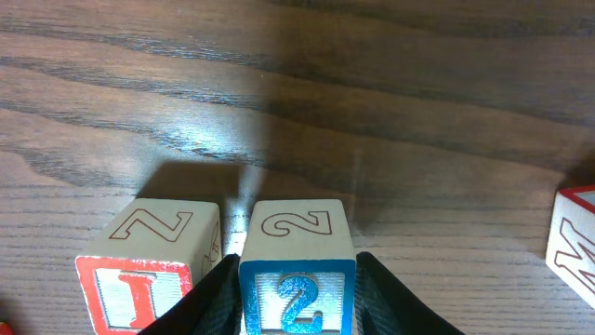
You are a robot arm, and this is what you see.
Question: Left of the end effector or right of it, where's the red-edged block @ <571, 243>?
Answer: Right.

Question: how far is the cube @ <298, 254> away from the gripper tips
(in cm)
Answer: ~2.1 cm.

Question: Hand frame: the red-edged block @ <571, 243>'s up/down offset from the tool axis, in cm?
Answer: Up by 0.9 cm.

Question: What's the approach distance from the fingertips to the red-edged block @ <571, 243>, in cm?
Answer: ~0.5 cm.

